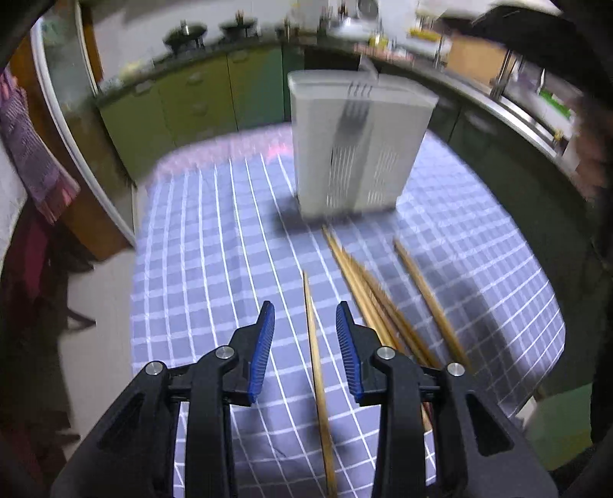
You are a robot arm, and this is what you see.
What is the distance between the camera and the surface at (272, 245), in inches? 10.6
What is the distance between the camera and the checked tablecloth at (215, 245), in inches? 10.6
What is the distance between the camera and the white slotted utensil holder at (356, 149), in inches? 8.5
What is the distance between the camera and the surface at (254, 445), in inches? 6.0
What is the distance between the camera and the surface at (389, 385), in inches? 2.4
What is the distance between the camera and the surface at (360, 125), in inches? 7.5
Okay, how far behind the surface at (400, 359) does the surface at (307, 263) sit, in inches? 7.3
